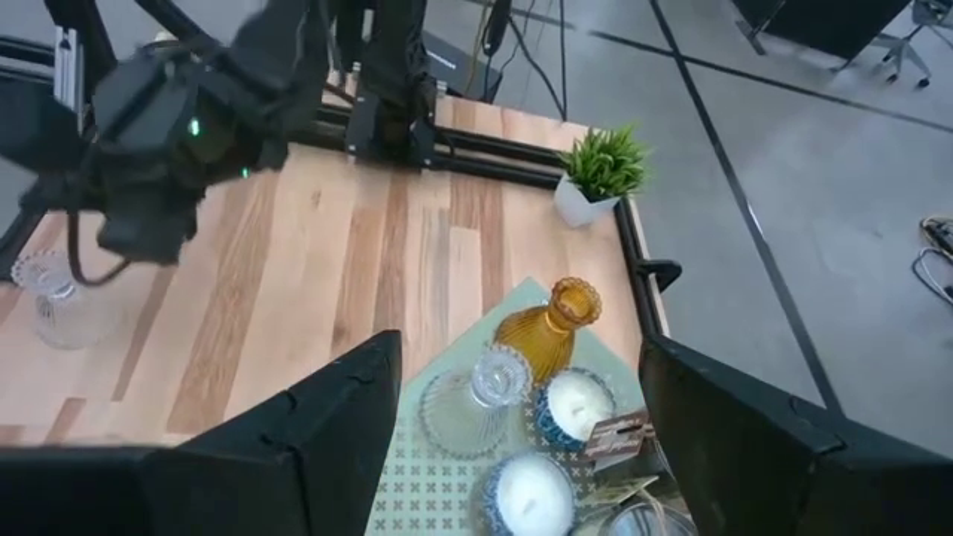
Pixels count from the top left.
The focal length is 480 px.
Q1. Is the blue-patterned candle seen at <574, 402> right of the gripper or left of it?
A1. Right

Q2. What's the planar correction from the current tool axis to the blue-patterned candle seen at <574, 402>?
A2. 6.2 centimetres right and 16.6 centimetres down

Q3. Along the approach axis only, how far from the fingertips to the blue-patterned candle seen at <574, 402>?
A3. About 21.0 centimetres

